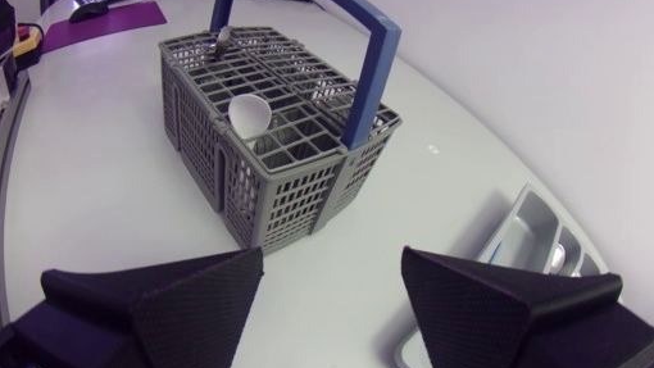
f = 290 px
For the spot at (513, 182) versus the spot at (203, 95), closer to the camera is the spot at (203, 95).
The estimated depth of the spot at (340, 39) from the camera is 71.6 cm.
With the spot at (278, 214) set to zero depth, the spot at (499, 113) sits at 38.2 cm.
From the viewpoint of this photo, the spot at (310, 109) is 21.8 cm away.
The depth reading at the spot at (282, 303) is 23.3 cm.
